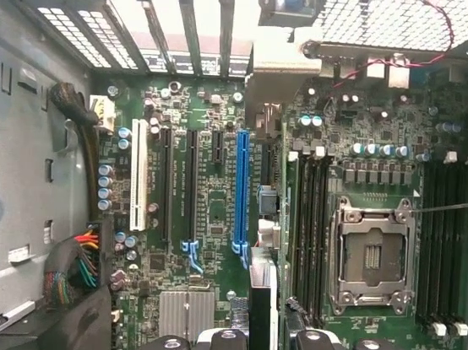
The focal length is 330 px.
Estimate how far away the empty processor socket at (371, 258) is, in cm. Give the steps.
True size ≈ 8.3 cm
Edges: (371, 209), (371, 305)
Size in pixels = 305 - 209 = 96 px
Distance = focal length · true size / size in pixels = 330 · 8.3 / 96 = 28.5 cm
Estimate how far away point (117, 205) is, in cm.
26.6
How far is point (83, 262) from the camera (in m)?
0.23
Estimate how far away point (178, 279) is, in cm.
27.4
